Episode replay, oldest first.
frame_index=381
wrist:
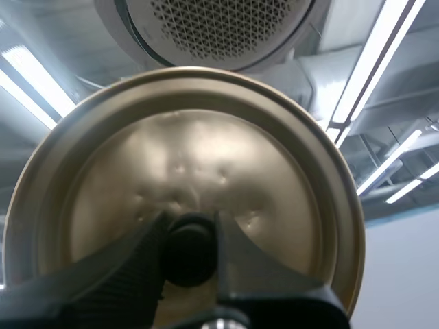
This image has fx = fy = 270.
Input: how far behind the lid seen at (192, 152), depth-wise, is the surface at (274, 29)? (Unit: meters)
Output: 1.012 meters
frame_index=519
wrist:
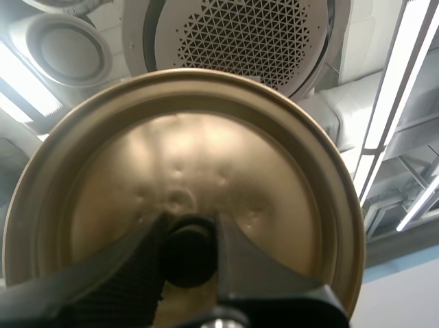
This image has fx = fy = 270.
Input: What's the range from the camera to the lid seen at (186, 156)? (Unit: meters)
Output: 0.149 meters
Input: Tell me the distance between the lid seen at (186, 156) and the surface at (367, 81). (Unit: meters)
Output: 2.202 meters
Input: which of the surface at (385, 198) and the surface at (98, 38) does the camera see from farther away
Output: the surface at (385, 198)
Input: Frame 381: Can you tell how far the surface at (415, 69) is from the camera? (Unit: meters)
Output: 1.813 meters
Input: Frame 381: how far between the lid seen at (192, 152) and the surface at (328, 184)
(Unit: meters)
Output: 0.077 meters
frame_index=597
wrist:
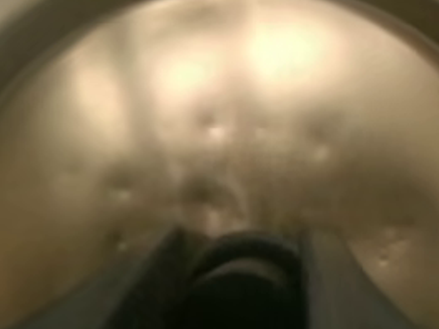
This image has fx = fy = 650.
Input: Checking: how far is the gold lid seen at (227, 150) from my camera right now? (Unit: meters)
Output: 0.150 meters
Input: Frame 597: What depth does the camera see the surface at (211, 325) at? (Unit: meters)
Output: 0.123 meters
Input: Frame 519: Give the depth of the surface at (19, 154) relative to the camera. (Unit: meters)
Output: 2.135 meters
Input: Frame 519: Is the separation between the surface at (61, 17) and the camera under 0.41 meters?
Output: no
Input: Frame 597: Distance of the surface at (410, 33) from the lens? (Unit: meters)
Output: 0.144 meters
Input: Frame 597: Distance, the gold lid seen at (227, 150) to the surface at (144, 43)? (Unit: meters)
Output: 0.031 meters
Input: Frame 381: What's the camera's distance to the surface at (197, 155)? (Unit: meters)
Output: 0.150 meters
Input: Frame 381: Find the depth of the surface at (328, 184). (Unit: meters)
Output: 0.145 meters
